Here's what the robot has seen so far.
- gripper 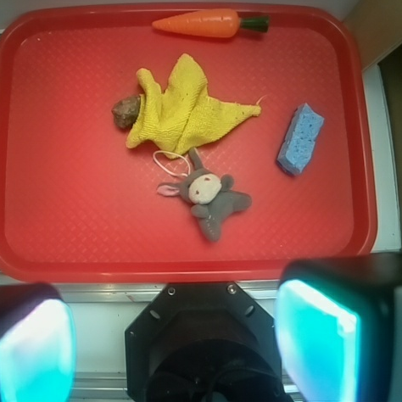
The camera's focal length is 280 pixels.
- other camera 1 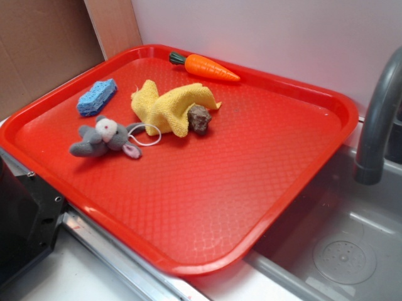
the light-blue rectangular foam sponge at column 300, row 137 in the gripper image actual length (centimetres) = 7.3
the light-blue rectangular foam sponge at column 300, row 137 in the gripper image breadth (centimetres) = 3.1
